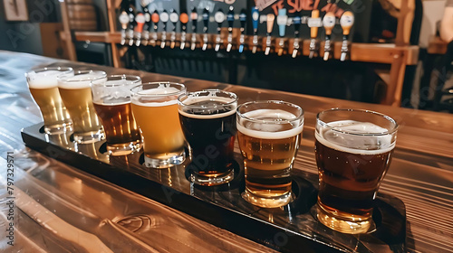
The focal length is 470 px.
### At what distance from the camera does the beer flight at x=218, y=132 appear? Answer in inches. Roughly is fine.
18 inches from the camera.

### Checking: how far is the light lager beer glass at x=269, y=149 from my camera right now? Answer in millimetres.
It's 424 millimetres away.

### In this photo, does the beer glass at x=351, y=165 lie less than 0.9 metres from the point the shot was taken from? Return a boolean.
True

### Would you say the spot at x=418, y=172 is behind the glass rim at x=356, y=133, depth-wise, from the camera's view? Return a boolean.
True

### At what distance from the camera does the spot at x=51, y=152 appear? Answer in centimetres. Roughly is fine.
Its depth is about 57 centimetres.

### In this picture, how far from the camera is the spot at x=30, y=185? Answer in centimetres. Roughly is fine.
The depth is 49 centimetres.

